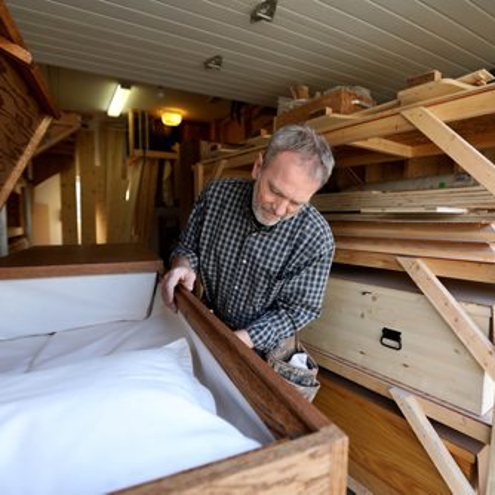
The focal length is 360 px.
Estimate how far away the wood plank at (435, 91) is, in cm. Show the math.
Opposite edges: (399, 102), (471, 84)
Physical size ~ 23.2 cm
Size in the image = sqrt((471 - 399)**2 + (102 - 84)**2) = 74 px
Depth = focal length * physical size / size in the image = 360 * 23.2 / 74 = 112.9 cm
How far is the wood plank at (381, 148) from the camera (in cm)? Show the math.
Opposite edges: (350, 143), (413, 156)
Physical size ~ 32.0 cm
Size in the image = sqrt((413 - 350)**2 + (156 - 143)**2) = 64 px
Depth = focal length * physical size / size in the image = 360 * 32.0 / 64 = 180.0 cm
